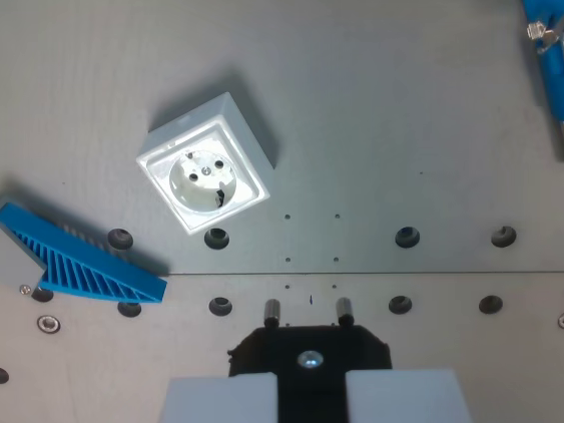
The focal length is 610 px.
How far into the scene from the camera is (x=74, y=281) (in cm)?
42.7

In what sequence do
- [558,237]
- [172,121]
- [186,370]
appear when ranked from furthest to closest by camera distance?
[186,370]
[558,237]
[172,121]

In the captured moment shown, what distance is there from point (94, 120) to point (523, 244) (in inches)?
12.15

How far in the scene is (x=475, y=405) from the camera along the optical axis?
1.693 ft

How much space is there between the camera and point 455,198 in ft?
1.42

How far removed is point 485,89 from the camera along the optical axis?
0.40 metres

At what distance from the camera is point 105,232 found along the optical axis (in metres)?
0.44

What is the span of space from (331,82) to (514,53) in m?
0.12

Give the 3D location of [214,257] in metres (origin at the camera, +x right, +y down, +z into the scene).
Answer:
(-0.049, 0.033, 0.452)

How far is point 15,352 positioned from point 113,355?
3.00 inches

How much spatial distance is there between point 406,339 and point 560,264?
0.13 m

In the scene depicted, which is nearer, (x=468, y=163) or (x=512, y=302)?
(x=468, y=163)

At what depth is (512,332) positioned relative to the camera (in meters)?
0.48

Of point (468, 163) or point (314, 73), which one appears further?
point (468, 163)

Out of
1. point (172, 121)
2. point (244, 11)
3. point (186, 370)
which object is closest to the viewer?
point (244, 11)

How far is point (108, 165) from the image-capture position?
419 millimetres

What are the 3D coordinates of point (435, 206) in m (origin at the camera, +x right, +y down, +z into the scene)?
(0.107, -0.003, 0.434)

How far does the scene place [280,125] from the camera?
40.7 cm

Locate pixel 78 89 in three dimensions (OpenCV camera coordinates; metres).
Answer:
(-0.127, -0.076, 0.396)

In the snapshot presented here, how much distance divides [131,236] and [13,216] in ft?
0.25

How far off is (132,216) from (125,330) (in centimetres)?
10.1

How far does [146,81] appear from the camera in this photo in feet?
1.29

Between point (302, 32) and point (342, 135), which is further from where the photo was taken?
point (342, 135)
